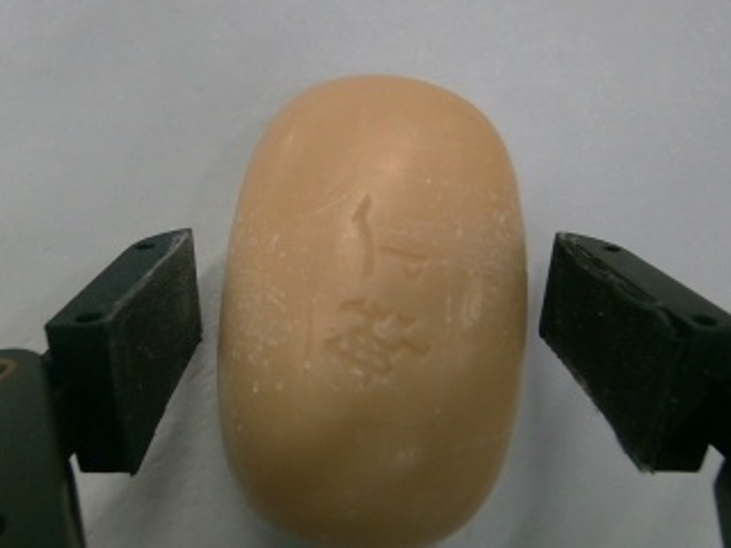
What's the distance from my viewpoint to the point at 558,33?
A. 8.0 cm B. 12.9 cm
B. 12.9 cm
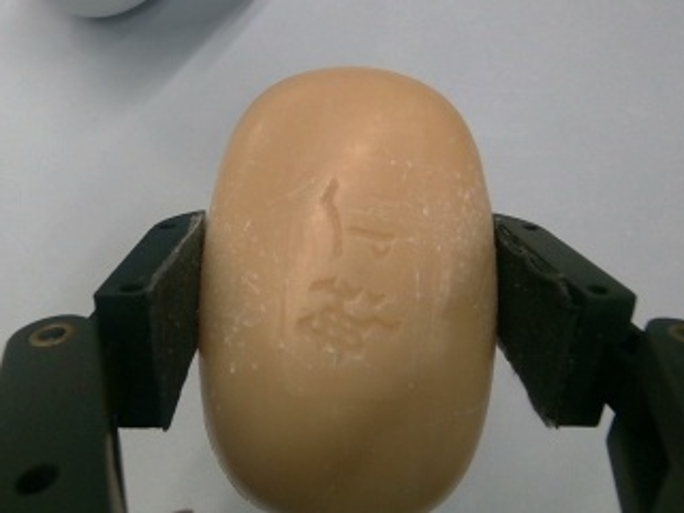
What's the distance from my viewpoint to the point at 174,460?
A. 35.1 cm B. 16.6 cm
B. 16.6 cm
